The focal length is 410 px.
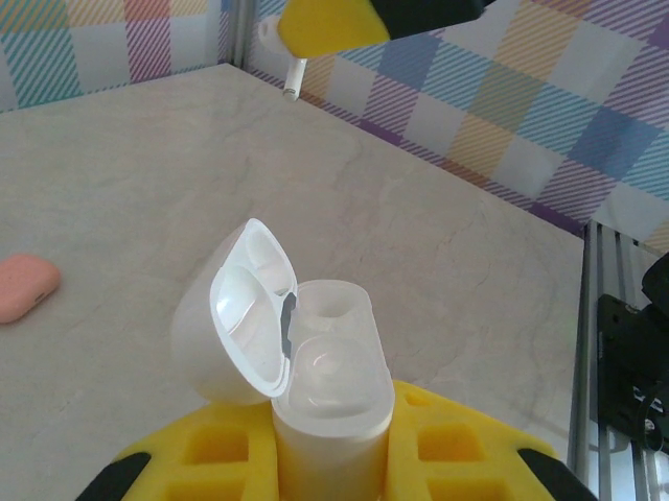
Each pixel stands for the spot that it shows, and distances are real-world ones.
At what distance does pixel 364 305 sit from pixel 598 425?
1.278 feet

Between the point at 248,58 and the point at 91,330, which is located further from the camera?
the point at 248,58

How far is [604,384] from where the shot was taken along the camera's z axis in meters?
0.40

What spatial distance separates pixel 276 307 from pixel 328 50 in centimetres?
10.9

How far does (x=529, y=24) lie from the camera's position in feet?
1.97

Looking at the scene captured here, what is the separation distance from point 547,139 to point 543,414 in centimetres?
47.2

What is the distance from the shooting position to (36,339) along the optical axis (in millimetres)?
300

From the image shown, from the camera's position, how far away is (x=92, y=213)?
409mm

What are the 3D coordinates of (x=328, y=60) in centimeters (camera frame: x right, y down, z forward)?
(0.0, -36.3, 77.1)

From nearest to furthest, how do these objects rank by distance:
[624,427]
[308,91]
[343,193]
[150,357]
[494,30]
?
1. [150,357]
2. [624,427]
3. [343,193]
4. [494,30]
5. [308,91]

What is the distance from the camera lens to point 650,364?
15.91 inches

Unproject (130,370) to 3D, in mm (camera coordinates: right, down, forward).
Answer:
(-147, 87, 301)

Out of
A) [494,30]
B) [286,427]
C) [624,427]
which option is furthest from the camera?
[494,30]

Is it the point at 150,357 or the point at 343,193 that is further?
the point at 343,193

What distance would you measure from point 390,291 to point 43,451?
1.027 ft

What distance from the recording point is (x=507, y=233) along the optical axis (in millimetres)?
584

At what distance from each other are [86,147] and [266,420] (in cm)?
52.4

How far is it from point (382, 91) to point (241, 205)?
41.5 centimetres

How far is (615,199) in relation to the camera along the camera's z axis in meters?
0.66

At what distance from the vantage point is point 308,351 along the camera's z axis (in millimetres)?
80

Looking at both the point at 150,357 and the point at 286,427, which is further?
the point at 150,357

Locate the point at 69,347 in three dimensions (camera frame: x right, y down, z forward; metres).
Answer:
(-0.193, 0.071, 0.302)

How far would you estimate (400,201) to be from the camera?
0.57 meters
